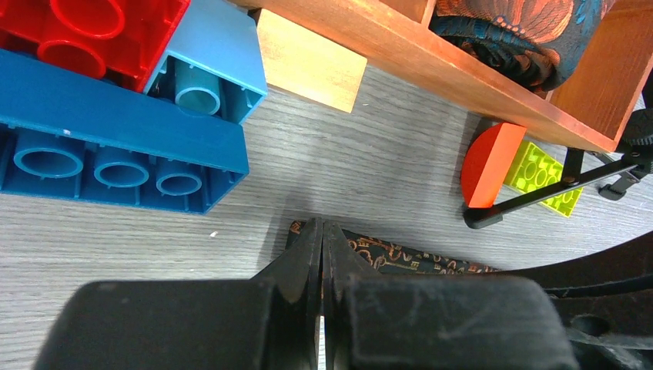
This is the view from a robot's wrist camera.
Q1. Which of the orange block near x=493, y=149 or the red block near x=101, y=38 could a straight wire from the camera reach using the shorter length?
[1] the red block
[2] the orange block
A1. 1

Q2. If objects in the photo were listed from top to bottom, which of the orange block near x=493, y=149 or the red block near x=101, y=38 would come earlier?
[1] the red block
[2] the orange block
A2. 1

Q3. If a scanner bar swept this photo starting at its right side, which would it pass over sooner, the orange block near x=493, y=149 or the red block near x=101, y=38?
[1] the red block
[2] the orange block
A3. 2

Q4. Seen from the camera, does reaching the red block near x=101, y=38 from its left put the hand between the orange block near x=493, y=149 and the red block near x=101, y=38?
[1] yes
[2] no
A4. 2

